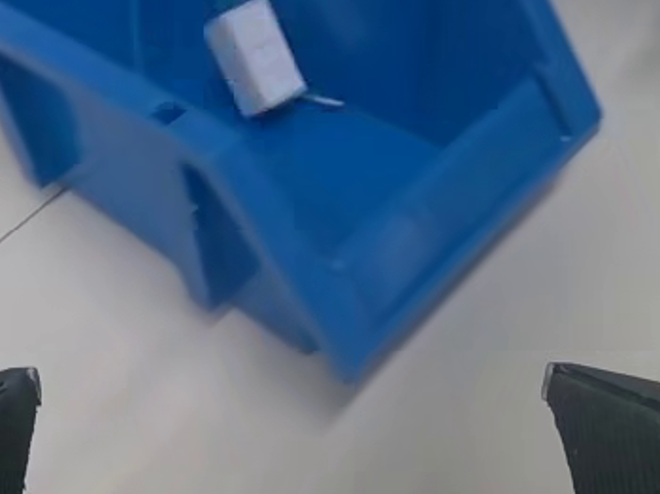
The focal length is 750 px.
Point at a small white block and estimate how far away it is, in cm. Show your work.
Position in the image: (247, 46)
Edges: (233, 10), (277, 104)
Size in pixels = sqrt((277 - 233)^2 + (104 - 10)^2) = 104 px
Actual size: about 3.7 cm
Distance = focal length * actual size / size in pixels = 750 * 3.7 / 104 = 26.7 cm
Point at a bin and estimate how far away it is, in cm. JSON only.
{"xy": [247, 212], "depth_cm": 17.1}
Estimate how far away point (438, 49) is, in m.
0.237
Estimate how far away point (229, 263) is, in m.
0.218
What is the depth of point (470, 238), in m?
0.204
